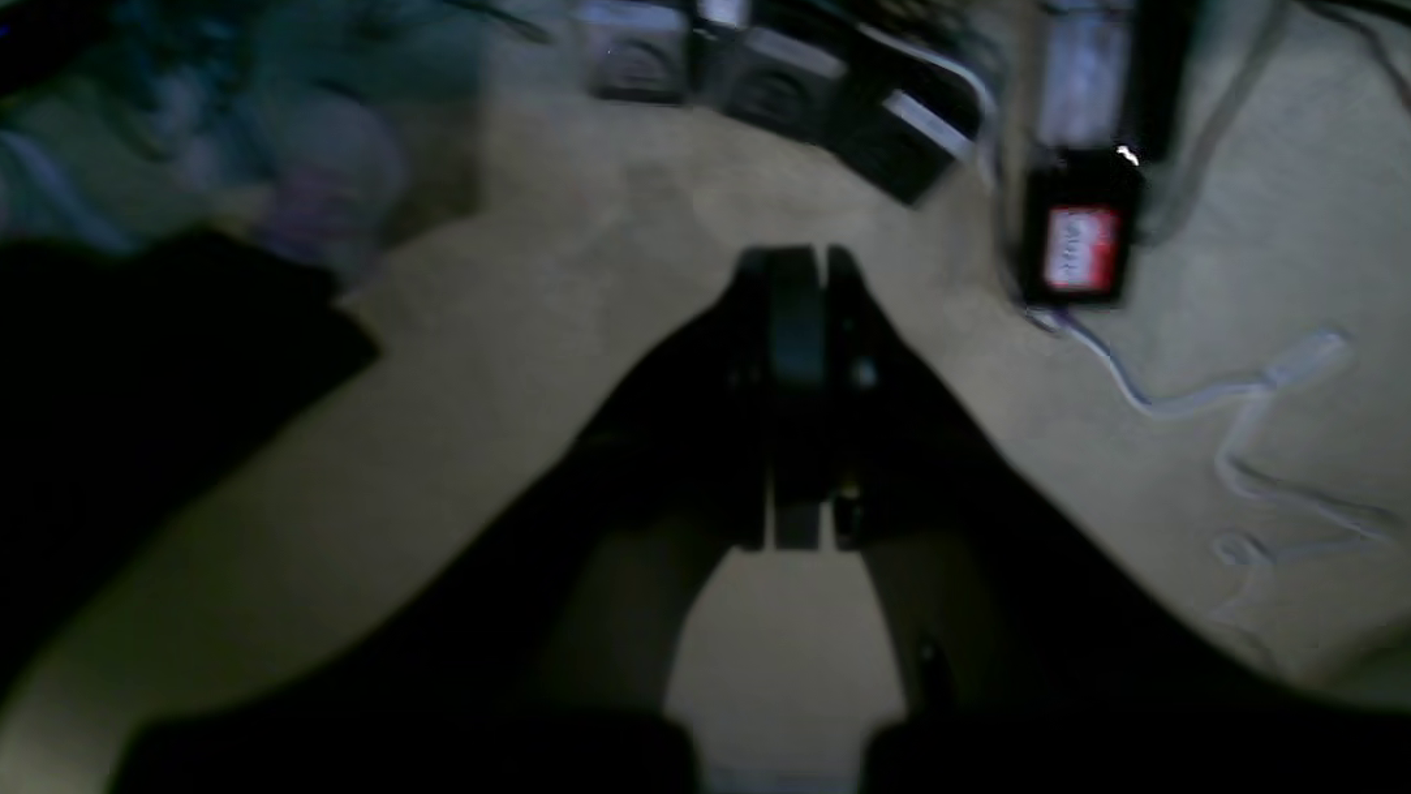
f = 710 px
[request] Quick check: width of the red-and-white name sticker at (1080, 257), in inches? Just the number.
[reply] 2.4
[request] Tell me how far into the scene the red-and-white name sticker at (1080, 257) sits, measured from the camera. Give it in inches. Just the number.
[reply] 25.1
